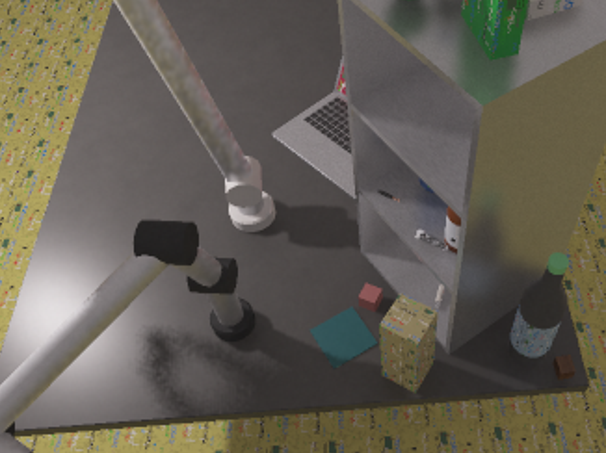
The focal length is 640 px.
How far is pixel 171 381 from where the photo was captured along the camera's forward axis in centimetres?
121.6

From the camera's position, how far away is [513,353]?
1127 mm

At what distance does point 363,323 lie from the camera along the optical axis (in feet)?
4.029

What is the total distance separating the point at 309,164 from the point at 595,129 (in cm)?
74.1

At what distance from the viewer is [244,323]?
1.227 meters

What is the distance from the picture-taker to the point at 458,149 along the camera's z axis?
910mm

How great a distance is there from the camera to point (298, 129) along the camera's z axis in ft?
5.093

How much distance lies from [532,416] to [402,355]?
90.1cm

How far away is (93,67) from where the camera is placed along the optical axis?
1.785 metres

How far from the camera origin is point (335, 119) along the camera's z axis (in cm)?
155.8

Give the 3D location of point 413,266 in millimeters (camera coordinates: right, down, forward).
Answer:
(225, 82, 1281)

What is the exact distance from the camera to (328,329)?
48.49 inches

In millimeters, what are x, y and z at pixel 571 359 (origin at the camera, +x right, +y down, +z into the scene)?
(487, 244, 1097)

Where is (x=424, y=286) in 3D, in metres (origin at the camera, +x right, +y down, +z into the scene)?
(0.242, 0.121, 1.249)
